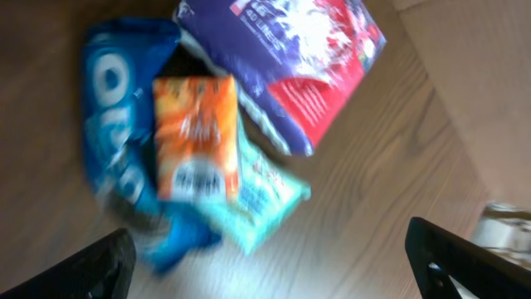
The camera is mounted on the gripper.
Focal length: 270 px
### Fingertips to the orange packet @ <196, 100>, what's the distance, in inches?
The orange packet @ <196, 100> is 4.0 inches away.

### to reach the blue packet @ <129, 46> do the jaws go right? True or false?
False

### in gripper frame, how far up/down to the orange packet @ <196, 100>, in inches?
It's 1.2 inches up in the gripper's frame.

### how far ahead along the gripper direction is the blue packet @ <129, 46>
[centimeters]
9.9 centimeters ahead.

